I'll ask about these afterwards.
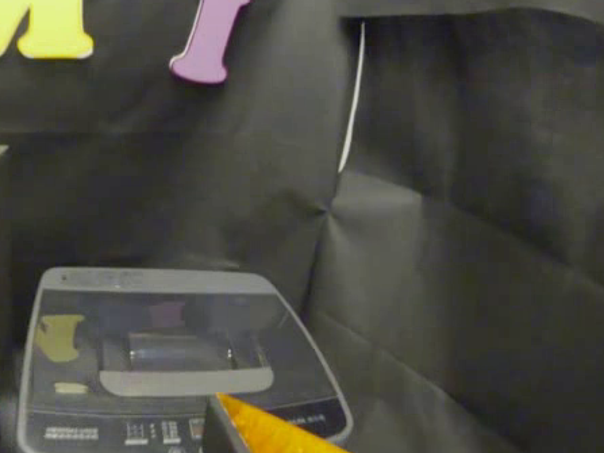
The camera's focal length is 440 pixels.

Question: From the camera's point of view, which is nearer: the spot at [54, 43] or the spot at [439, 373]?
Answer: spot at [54, 43]

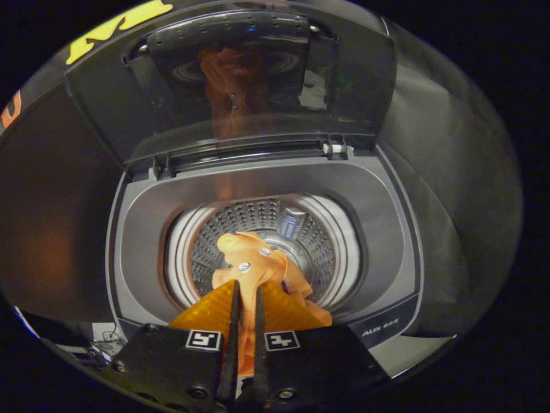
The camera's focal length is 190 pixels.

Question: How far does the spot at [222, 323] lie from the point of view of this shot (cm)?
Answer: 8.2

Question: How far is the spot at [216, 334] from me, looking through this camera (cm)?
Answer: 6.4

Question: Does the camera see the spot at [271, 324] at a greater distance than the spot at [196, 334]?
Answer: yes

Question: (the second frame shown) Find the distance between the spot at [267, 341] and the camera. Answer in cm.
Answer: 6.2

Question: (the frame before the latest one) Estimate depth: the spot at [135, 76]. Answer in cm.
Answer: 74.6

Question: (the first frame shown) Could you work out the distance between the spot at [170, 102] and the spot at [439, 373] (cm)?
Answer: 86.9

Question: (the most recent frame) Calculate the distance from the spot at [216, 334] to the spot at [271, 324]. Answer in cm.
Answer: 3.4

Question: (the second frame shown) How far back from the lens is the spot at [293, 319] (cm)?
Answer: 9.2

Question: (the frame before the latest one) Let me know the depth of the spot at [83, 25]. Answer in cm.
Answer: 64.7

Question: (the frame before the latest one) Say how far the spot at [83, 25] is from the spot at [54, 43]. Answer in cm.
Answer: 6.6

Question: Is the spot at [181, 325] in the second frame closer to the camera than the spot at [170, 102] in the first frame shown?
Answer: yes

